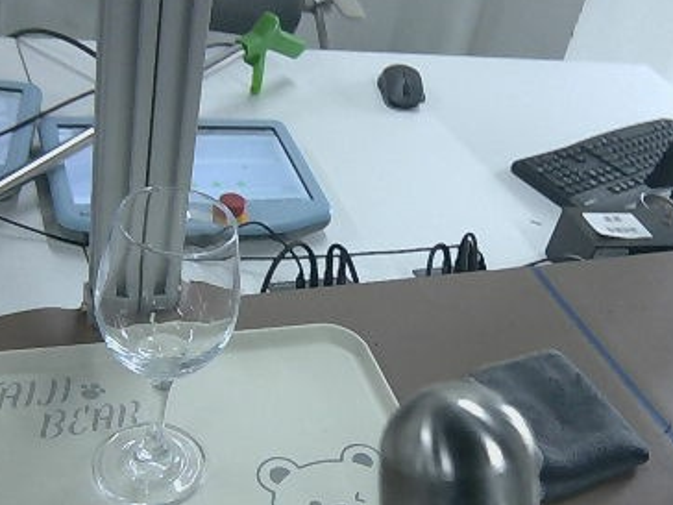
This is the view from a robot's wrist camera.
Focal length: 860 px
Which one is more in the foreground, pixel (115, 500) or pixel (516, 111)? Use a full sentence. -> From the camera's viewpoint, the closer of pixel (115, 500) and pixel (516, 111) is pixel (115, 500).
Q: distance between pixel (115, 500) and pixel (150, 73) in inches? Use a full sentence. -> Going straight from pixel (115, 500) to pixel (150, 73) covers 10.5in.
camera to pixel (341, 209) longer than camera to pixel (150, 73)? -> Yep.
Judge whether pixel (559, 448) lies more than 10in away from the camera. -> Yep.
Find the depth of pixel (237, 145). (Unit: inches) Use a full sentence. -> Pixel (237, 145) lies at roughly 43.0in from the camera.
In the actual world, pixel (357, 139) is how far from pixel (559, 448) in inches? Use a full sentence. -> The distance of pixel (357, 139) from pixel (559, 448) is about 26.9in.
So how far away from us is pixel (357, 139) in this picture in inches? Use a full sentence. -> The distance from the camera to pixel (357, 139) is 48.3in.
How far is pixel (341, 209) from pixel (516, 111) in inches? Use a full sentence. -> The distance from pixel (341, 209) to pixel (516, 111) is 19.8in.
